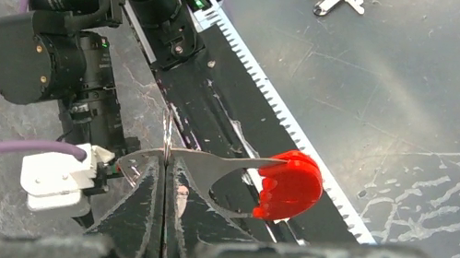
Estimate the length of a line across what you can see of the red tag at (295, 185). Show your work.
Real size ~ 2.6 cm
Edges: (263, 185), (322, 185)
Apparent size = 322 - 263 = 59 px
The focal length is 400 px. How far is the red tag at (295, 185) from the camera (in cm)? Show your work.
Distance from the camera = focal length * real size / apparent size = 400 * 2.6 / 59 = 17.6 cm
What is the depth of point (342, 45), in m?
0.501
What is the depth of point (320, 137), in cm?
45.8
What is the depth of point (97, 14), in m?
0.342
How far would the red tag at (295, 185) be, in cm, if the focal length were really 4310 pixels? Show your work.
Distance from the camera = focal length * real size / apparent size = 4310 * 2.6 / 59 = 189.9 cm
